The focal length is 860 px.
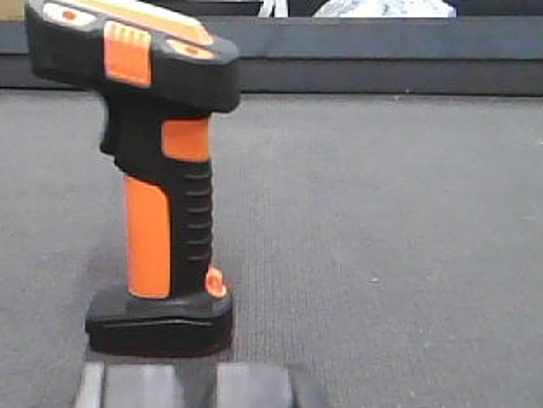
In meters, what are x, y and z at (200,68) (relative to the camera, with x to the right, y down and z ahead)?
(-0.032, -0.061, 0.386)

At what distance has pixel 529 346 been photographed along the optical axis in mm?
466

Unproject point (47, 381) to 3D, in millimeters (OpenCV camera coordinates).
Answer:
(-111, 88, 420)

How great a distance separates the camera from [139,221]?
0.427 meters

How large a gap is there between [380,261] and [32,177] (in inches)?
12.03

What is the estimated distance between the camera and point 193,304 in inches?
17.38

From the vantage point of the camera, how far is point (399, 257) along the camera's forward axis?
56.7cm

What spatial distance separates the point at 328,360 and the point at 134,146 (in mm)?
149

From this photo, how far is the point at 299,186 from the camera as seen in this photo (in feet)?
2.257

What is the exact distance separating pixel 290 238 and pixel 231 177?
0.425 ft

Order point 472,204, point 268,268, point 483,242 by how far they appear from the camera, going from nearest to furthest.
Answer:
point 268,268 < point 483,242 < point 472,204

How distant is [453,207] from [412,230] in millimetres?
59

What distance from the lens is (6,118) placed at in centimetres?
85.6

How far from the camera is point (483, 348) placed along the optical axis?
462mm

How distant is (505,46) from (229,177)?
1.322 feet

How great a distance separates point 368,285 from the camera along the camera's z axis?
52.9 cm

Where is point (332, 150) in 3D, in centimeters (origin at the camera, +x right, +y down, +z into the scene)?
(5.4, -4.8, 77.8)

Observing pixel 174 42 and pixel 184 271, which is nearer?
pixel 174 42

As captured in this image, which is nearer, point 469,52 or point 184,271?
point 184,271

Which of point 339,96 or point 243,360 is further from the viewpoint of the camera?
point 339,96

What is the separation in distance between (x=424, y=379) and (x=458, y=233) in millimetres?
190

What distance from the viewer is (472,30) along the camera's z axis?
946 mm

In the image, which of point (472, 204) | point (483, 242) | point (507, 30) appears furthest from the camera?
point (507, 30)
